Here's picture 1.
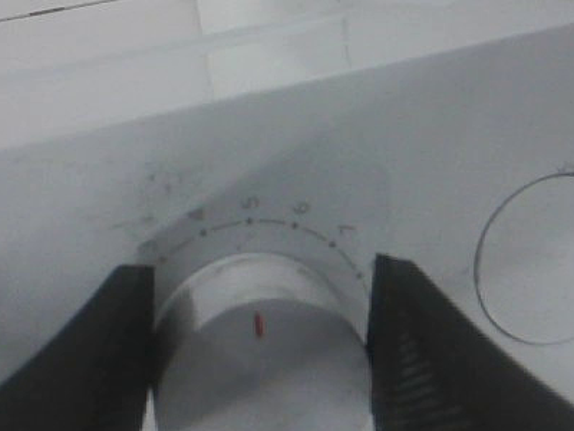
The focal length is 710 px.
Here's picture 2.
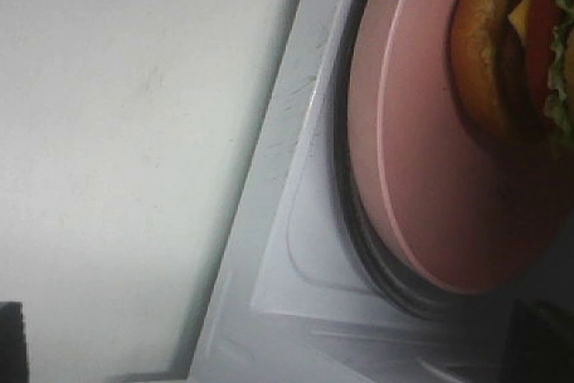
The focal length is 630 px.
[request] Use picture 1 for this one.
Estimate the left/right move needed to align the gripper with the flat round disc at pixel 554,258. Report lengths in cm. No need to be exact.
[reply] right 6 centimeters
